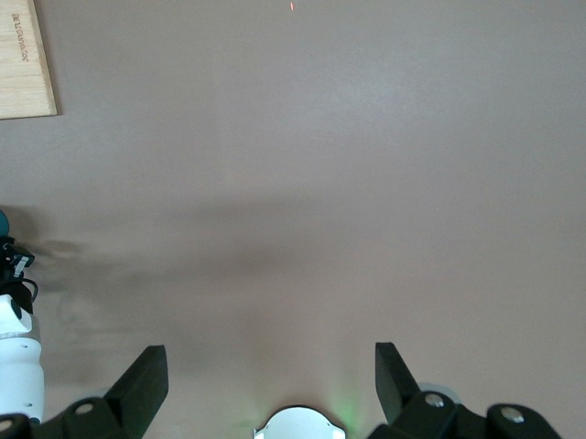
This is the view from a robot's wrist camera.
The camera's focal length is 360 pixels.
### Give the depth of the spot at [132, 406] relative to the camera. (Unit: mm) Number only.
118

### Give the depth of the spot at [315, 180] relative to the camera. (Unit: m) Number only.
0.615

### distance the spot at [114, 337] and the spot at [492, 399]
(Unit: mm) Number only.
755

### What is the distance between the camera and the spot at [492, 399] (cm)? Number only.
69.1

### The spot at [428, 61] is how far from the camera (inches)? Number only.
22.3

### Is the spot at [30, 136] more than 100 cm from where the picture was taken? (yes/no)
no

